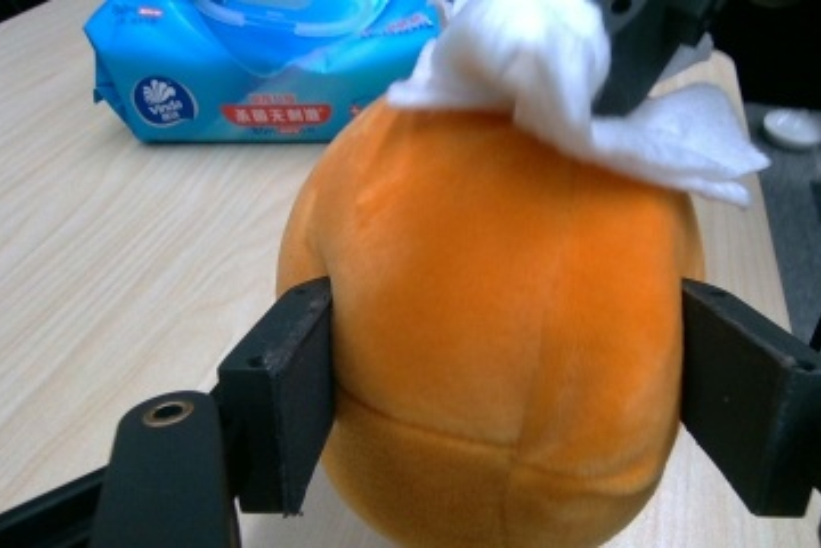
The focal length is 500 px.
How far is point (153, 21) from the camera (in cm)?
25.8
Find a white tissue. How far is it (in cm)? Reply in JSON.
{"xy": [516, 58], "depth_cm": 6.6}
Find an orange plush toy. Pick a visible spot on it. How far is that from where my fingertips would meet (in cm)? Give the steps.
Where the fingertips would meet: pixel (500, 307), depth: about 11.4 cm
Orange plush toy: pixel (507, 254), depth: about 7.3 cm
Ahead = object depth - fingertip depth = 7.3 - 11.4 = -4.1 cm
Right of the fingertips: about -0.2 cm
Down from the fingertips: about -1.0 cm
Distance = sqrt(ahead^2 + right^2 + down^2) = sqrt((-4.1)^2 + (-0.2)^2 + (-1.0)^2) = 4.2 cm
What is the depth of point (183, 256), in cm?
23.9
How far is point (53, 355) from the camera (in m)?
0.203
